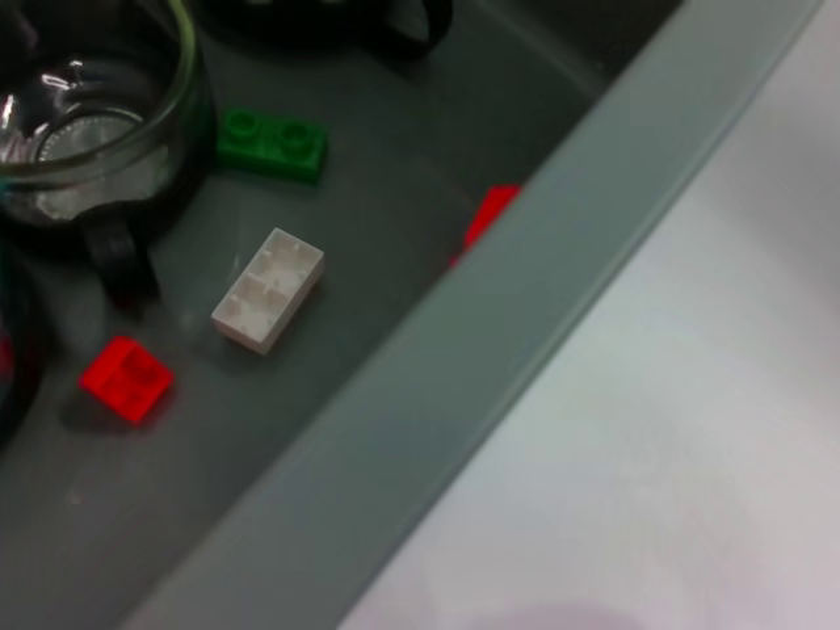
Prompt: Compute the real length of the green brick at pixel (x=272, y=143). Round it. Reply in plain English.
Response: around 0.03 m

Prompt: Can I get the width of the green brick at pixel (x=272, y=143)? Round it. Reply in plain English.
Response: The green brick at pixel (x=272, y=143): about 0.02 m.

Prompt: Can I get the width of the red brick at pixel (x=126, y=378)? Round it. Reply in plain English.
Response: I'd say 0.02 m.

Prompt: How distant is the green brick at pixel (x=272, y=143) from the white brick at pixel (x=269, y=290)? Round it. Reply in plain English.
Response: About 0.05 m.

